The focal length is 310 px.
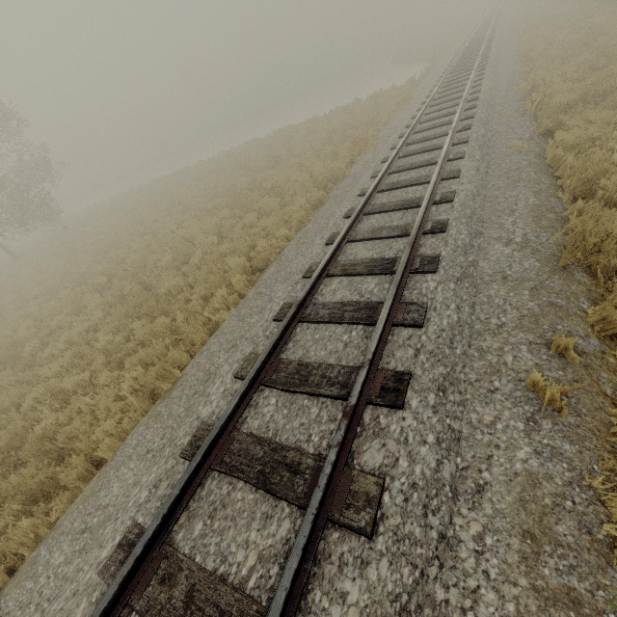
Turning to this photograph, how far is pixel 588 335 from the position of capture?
140 inches

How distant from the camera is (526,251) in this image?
4.73 metres

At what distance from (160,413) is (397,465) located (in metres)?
3.74

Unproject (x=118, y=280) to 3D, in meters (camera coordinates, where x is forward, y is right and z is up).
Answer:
(11.30, -6.98, 1.04)

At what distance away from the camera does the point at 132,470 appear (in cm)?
418

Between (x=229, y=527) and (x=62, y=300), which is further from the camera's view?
(x=62, y=300)

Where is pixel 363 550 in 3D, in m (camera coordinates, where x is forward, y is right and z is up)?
(2.51, 0.45, -1.97)

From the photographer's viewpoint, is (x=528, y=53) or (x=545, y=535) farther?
(x=528, y=53)

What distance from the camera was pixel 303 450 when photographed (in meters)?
3.36

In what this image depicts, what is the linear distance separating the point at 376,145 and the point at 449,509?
13056 millimetres

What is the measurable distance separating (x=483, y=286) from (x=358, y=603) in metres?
3.97

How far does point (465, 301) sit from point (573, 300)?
4.07ft

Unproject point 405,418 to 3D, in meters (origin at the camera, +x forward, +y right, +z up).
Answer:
(3.23, 1.01, -1.16)

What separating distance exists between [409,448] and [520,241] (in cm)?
395

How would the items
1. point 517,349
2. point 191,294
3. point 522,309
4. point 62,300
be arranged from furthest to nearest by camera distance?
point 62,300, point 191,294, point 522,309, point 517,349

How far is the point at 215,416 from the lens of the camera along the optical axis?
4.19 metres

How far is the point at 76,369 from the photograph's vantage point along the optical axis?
7531 mm

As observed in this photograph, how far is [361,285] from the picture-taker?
5.29m

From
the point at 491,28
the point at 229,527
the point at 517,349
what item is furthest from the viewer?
the point at 491,28

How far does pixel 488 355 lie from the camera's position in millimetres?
3615

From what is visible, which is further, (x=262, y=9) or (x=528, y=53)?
(x=262, y=9)

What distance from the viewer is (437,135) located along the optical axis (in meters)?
9.95
